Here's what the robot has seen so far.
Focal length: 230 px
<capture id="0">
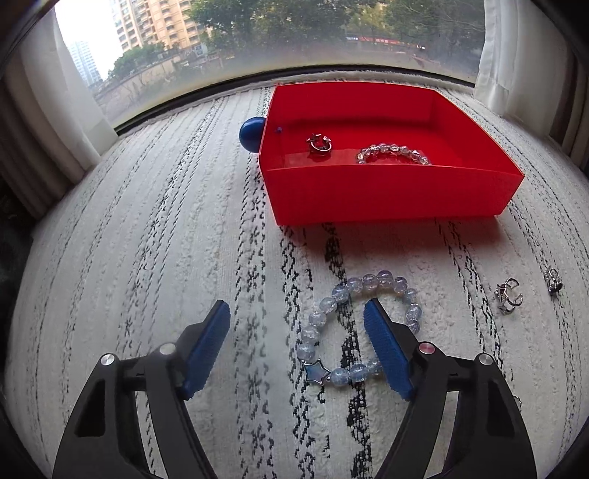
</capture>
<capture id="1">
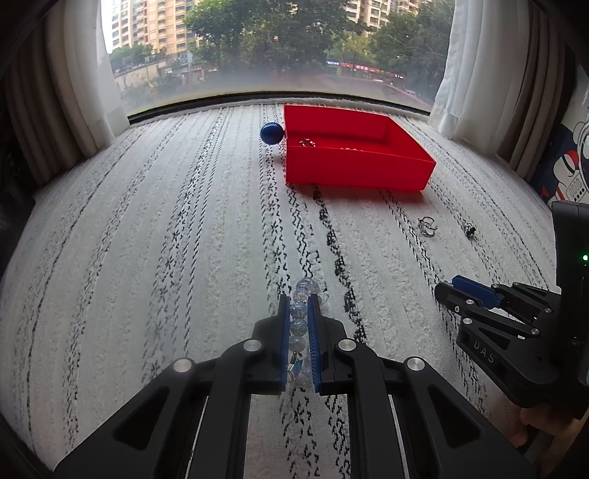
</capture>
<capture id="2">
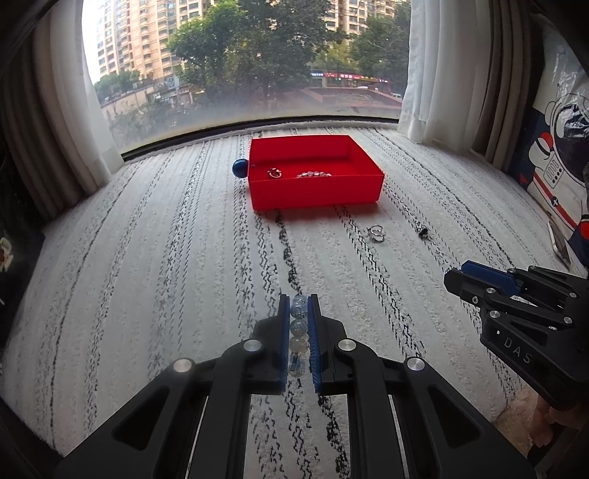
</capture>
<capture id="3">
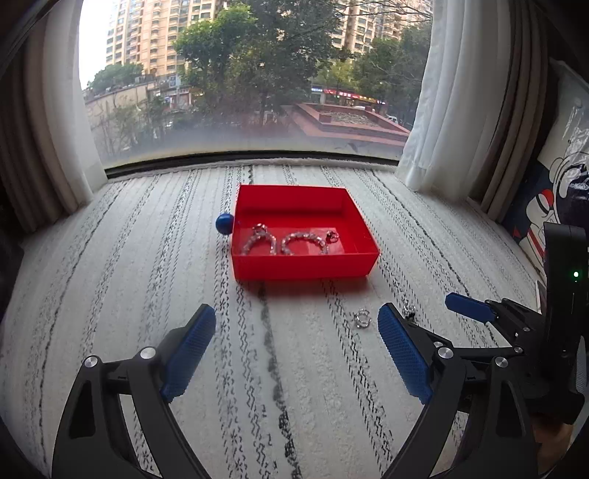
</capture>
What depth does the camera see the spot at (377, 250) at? About 30.7 centimeters
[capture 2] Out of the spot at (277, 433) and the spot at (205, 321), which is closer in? The spot at (277, 433)
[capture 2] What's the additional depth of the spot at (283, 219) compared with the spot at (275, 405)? About 16.3 centimeters
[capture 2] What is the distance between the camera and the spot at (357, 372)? About 6.0 centimeters
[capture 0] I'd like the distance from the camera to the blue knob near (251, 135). About 17.6 centimeters
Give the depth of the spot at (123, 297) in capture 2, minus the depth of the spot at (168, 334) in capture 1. 8.0 centimeters
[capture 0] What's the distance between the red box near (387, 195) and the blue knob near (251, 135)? About 12.3 centimeters
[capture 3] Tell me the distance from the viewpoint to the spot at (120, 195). About 44.0 centimeters
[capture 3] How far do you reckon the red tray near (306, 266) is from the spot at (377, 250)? About 10.5 centimeters
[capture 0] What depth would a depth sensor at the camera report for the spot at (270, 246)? About 15.7 centimeters
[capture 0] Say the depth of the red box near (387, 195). About 12.9 centimeters
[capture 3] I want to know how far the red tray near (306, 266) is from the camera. About 29.7 centimeters
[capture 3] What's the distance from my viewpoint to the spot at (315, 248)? About 36.9 centimeters
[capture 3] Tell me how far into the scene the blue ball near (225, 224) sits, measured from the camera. About 33.1 centimeters
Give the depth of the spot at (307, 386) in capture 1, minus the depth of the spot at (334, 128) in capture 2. -48.3 centimeters
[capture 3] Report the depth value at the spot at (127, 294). About 26.1 centimeters
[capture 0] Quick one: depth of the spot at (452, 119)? About 18.2 centimeters
